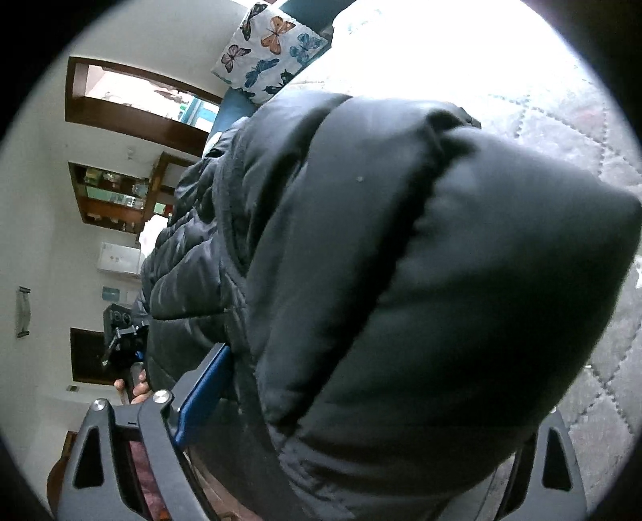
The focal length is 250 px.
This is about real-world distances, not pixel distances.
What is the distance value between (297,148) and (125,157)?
3.293 meters

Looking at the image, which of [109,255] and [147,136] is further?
[109,255]

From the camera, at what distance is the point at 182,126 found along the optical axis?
2.028 meters

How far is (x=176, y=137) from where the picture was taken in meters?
2.018

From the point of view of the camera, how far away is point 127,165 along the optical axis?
6.821 feet

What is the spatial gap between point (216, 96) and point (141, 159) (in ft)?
4.376

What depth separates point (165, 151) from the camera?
6.782 feet

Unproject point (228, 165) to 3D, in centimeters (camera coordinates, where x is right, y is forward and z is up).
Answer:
(-3.7, 8.6, 4.5)

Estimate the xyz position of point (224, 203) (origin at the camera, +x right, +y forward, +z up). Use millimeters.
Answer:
(-37, 86, 28)

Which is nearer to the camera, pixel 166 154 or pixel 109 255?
pixel 166 154

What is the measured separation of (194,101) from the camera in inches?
87.64

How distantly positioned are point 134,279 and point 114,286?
0.427 metres

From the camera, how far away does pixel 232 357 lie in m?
0.103

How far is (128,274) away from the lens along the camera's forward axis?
336.6 cm

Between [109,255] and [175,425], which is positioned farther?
[109,255]

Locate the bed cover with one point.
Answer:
[602, 381]

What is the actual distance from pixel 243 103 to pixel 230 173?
1.746 metres

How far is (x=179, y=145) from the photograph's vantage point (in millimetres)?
2073
